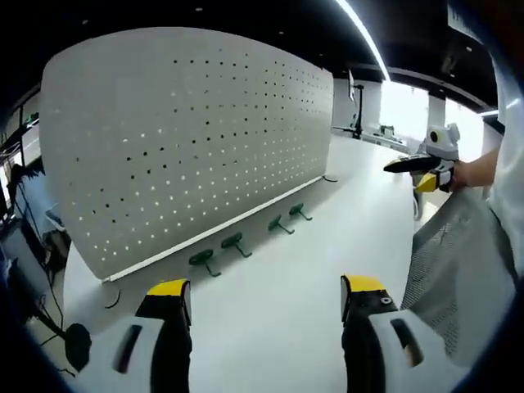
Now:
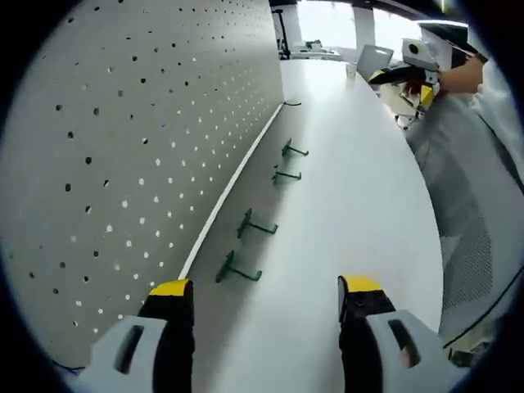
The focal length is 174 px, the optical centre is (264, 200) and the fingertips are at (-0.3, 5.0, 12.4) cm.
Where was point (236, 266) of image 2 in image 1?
[208, 262]
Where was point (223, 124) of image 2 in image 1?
[253, 171]
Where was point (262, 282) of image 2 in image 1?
[217, 280]
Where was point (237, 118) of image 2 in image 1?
[267, 172]
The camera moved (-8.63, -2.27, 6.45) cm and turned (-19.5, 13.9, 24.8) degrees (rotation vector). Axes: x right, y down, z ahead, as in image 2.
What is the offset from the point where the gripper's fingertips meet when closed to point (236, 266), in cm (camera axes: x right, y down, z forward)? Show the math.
Same point in image 1: (208, 262)
Lens distortion: small
Corrected for the turn = (208, 262) rotated by (19.5, -13.9, -24.8) degrees = (185, 231)
Shift in x = 185 - 236 = -51 px
Pixels from centre = 185 - 264 = -79 px
Depth = (focal length · move right - pixels from centre · move ahead) / shift = (174 · (-8.63) - (-79) · 6.45) / (-51) = (-1501.62 - (-509.55)) / (-51) = -992.07 / (-51) = 19.5 cm
Right of the camera ≈ -3.3 cm
Down from the camera ≈ 7.8 cm
From the fingertips = (right, down, depth) - fingertips = (-3.3, 7.8, 19.5) - (-0.3, 5.0, 12.4) = (-3.0, 2.8, 7.1) cm
If I closed now, would that point be between the fingertips? no
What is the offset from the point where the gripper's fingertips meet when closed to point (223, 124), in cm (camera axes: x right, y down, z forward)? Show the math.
Same point in image 1: (253, 171)
Lens distortion: too large to triangulate
Depth by eye ≈ 22.9 cm
Right of the camera ≈ -6.0 cm
Down from the camera ≈ -11.0 cm
From the fingertips = (right, down, depth) - fingertips = (-6.0, -11.0, 22.9) - (-0.3, 5.0, 12.4) = (-5.7, -16.0, 10.5) cm
If I closed now, would that point be between the fingertips? no
